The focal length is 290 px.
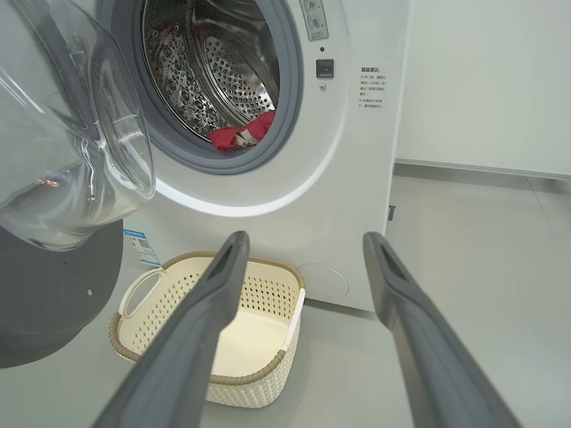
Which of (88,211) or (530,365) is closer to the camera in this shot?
(88,211)

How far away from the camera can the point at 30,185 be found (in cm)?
22.7

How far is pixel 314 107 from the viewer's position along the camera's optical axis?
15.41 inches

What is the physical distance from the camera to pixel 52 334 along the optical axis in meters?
0.222

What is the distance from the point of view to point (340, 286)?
534mm

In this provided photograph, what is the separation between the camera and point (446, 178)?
103.1 cm

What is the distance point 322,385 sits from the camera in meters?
0.464

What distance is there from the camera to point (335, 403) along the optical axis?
0.438 meters

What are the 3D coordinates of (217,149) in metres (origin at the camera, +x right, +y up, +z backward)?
(-0.123, 0.115, -0.535)

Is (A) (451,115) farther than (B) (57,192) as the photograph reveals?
Yes

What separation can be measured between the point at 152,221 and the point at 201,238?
0.373 feet

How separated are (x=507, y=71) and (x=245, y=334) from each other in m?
0.925

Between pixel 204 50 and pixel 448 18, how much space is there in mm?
624

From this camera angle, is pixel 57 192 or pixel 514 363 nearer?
pixel 57 192

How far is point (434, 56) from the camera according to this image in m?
0.807

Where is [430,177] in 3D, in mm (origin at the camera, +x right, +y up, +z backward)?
(525, 133, -1051)

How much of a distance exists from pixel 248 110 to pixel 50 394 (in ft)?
2.432

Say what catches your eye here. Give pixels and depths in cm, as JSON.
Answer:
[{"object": "white wall", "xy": [509, 83], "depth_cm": 77.2}, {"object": "drum", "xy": [229, 70], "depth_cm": 76.8}]
